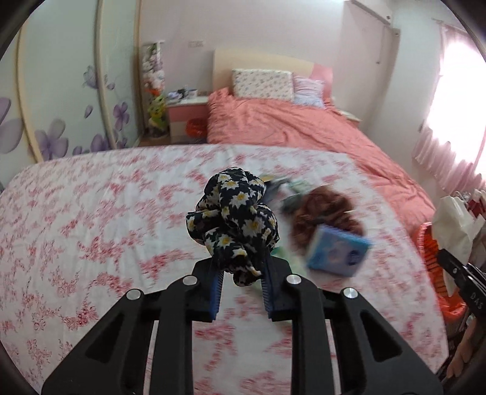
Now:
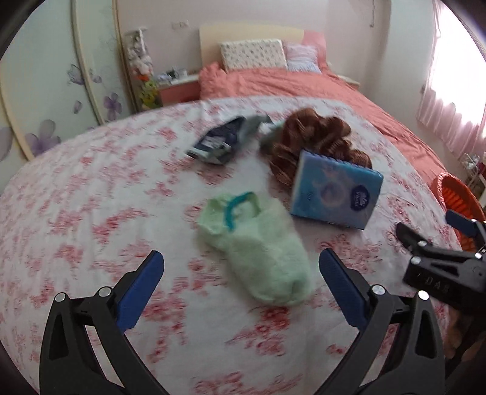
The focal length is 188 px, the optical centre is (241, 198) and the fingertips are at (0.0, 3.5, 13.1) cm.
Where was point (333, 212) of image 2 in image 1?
[334, 266]
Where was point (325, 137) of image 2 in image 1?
[334, 212]
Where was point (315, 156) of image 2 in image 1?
[327, 228]
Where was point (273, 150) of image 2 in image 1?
[295, 216]
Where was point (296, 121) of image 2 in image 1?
[316, 199]
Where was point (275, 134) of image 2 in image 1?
[296, 201]
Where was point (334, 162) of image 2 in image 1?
[340, 234]
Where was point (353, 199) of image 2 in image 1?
[348, 258]
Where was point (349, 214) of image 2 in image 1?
[344, 267]
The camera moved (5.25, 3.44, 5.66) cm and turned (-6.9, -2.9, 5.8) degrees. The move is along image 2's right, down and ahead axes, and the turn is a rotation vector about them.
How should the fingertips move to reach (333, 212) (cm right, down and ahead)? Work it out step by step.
Same point in image 1: (334, 266)
Lens distortion: too large to triangulate
Estimated depth ~ 14.1 cm
Right of the camera ~ 7.5 cm
Down from the camera ~ 1.2 cm
From the fingertips = (right, down, depth) - fingertips = (7.5, 1.2, 14.1) - (0.0, 3.5, 13.1) = (7.5, -2.3, 1.0) cm
Would the fingertips close on that exact spot? no
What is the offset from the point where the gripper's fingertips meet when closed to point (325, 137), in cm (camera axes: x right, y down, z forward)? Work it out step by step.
Same point in image 1: (334, 212)
Lens distortion: too large to triangulate
Estimated depth ~ 15.0 cm
Right of the camera ~ 7.5 cm
Down from the camera ~ -5.4 cm
From the fingertips = (right, down, depth) - fingertips = (7.5, -5.4, 15.0) - (0.0, 3.5, 13.1) = (7.5, -8.9, 1.9) cm
Would the fingertips close on that exact spot? no
